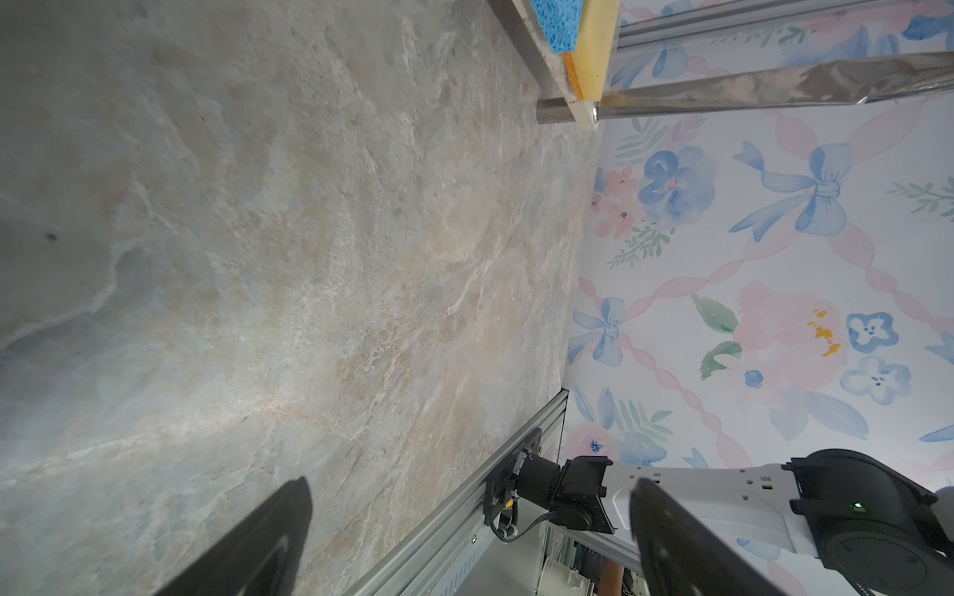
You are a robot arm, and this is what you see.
(1) can u tell if the yellow sponge is left or right of gripper
Solution: right
(2) Quick one: depth of the yellow sponge, in m?
Solution: 0.259 metres
(3) I want to point straight at the yellow sponge. In my camera view, up or down?
Solution: up
